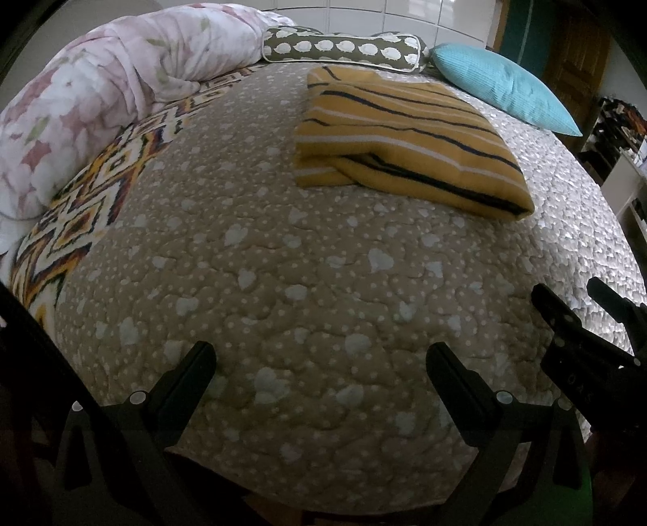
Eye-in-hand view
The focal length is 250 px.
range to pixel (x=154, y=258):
144 millimetres
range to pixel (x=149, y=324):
120 millimetres
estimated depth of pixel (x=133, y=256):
144 millimetres
